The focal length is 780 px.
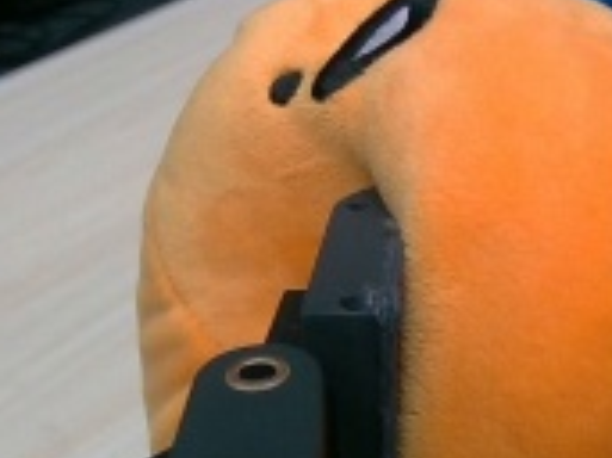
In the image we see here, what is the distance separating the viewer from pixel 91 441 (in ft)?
0.909

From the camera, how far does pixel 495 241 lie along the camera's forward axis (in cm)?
8.3

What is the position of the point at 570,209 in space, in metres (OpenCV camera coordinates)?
(0.030, -0.002, 0.084)

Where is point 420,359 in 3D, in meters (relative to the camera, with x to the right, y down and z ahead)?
(0.012, 0.014, 0.082)

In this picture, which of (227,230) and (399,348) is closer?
(399,348)

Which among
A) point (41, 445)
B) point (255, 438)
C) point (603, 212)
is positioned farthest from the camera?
point (41, 445)

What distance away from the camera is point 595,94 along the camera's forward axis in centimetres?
9.2

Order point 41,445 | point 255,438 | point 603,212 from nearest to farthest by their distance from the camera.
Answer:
point 255,438 → point 603,212 → point 41,445

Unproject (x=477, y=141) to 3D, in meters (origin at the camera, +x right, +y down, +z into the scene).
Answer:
(0.020, -0.010, 0.088)

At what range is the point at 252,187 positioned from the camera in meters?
0.109

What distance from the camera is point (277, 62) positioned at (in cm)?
11.5

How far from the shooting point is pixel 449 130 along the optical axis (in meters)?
0.090

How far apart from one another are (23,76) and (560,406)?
0.473 m

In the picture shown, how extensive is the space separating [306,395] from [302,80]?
0.180ft

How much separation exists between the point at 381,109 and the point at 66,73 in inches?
16.72

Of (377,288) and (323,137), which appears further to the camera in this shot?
(323,137)

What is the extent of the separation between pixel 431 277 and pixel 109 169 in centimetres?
33.4

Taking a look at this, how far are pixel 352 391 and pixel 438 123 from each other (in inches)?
1.33

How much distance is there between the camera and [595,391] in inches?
3.03

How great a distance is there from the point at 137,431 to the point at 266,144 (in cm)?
19.1

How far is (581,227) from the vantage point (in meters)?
0.083

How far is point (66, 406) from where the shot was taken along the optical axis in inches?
11.47

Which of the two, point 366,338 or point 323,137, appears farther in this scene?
point 323,137
